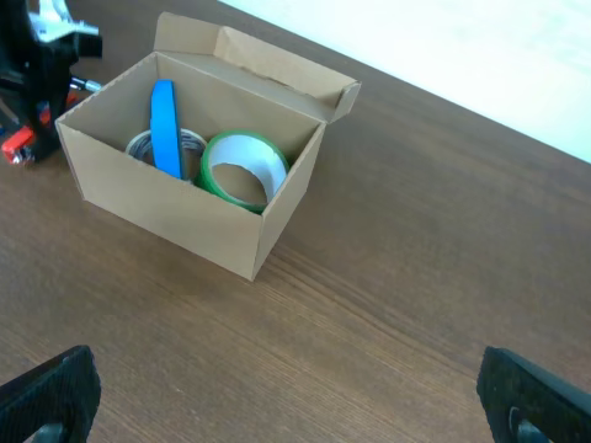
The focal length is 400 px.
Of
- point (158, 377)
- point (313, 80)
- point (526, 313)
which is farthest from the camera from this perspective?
point (313, 80)

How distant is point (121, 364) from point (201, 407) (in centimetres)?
7.3

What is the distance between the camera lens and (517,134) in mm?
607

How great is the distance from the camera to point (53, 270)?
352mm

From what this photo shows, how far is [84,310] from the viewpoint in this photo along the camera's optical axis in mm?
336

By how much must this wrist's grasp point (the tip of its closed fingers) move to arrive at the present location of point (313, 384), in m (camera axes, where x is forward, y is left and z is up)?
(0.239, -0.016, -0.102)

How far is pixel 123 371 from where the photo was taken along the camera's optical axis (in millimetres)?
314

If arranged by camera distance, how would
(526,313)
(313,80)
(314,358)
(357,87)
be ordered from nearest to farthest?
(314,358), (526,313), (357,87), (313,80)

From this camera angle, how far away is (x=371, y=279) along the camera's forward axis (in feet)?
1.331

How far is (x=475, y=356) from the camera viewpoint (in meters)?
0.376

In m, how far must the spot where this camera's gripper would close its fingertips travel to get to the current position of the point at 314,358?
0.266

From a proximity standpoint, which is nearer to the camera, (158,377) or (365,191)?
(158,377)

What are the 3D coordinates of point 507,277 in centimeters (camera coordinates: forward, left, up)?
(43.8, -23.3, -6.1)

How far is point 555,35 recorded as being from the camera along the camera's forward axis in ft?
1.687

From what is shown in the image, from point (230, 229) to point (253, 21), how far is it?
1.599ft

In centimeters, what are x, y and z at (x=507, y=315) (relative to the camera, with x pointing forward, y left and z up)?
(40.9, -21.8, -9.6)

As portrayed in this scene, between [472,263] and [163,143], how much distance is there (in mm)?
345

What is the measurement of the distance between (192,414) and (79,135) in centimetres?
23.6

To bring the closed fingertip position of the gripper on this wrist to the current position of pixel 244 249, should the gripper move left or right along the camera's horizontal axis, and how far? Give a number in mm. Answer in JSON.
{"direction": "left", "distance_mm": 43}

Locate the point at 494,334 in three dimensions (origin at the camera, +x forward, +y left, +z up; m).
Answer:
(0.393, -0.196, -0.111)

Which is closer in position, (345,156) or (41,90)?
(41,90)

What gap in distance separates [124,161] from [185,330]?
149 millimetres

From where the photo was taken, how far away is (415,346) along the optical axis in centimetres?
37.1

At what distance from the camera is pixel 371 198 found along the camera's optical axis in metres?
0.472

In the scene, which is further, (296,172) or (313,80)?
(313,80)

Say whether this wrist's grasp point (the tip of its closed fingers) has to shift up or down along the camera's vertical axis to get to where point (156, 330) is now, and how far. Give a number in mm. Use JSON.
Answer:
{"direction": "down", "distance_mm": 58}

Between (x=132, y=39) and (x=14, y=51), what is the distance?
280 millimetres
